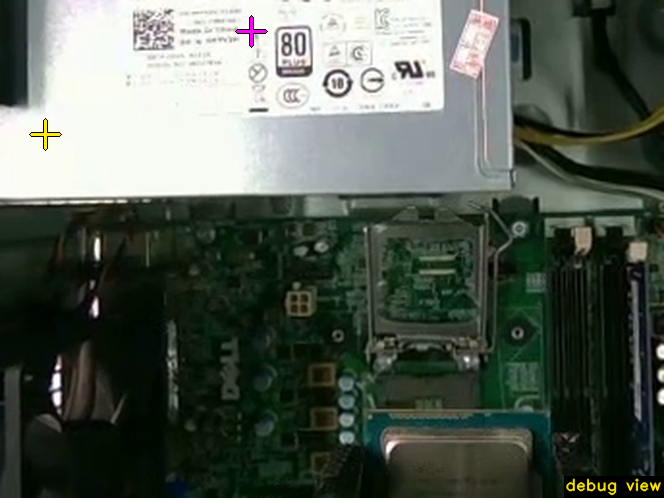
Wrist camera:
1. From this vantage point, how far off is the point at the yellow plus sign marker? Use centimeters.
about 19.1 centimeters
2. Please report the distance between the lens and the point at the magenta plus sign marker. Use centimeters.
about 18.2 centimeters
